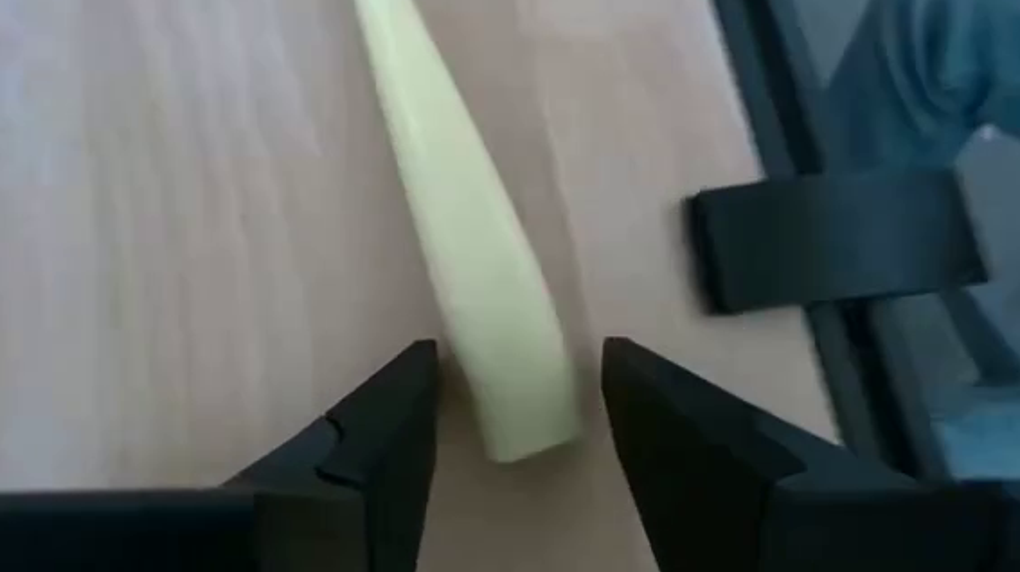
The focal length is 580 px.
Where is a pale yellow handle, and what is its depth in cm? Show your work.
Pixel: (504, 331)
Opposite edges: (410, 208), (498, 178)
Size in the image = √((498 − 410)² + (208 − 178)²) = 93 px
Physical size ≈ 1.8 cm
Distance from the camera = focal length × physical size ÷ size in the image = 580 × 1.8 ÷ 93 = 11.2 cm
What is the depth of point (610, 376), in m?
0.10
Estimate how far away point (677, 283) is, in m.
0.12
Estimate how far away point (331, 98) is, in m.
0.12
